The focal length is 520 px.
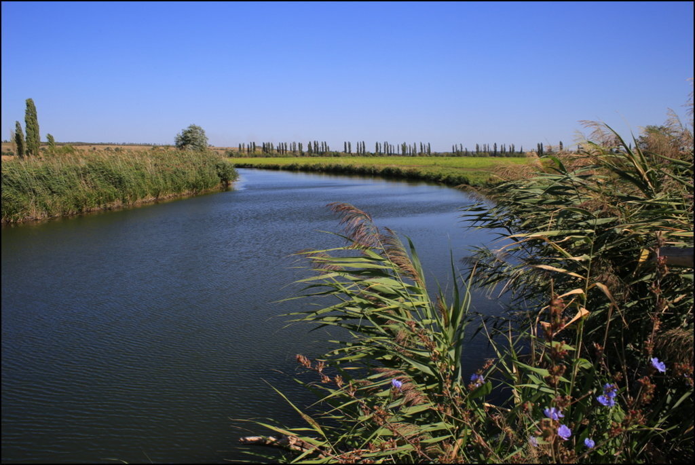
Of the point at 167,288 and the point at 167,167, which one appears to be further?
the point at 167,167

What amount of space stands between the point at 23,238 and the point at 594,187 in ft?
52.0

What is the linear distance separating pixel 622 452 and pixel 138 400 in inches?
192

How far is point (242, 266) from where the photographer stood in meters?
11.7

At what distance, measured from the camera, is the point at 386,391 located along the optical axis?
317cm

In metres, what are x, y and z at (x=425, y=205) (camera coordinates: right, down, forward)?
(3.62, -1.27, 24.17)

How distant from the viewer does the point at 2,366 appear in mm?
6727

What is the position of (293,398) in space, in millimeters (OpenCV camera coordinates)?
(-583, 1791, 5609)

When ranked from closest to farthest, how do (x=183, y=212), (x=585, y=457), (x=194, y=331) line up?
1. (x=585, y=457)
2. (x=194, y=331)
3. (x=183, y=212)

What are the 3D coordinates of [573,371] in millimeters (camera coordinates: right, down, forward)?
(1088, 671, 2500)

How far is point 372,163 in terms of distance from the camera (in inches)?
2400

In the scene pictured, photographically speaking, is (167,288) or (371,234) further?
(167,288)

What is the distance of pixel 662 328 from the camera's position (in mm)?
3338

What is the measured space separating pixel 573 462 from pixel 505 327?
4.16 meters

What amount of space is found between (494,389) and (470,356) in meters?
0.91

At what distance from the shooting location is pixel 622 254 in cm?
378

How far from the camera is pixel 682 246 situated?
10.3ft

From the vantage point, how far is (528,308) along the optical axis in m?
5.98

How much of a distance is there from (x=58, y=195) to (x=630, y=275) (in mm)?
20552

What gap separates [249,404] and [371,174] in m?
49.0

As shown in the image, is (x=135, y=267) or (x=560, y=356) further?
(x=135, y=267)

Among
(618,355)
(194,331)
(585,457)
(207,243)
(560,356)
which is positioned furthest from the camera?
(207,243)

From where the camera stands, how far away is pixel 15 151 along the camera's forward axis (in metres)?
23.5
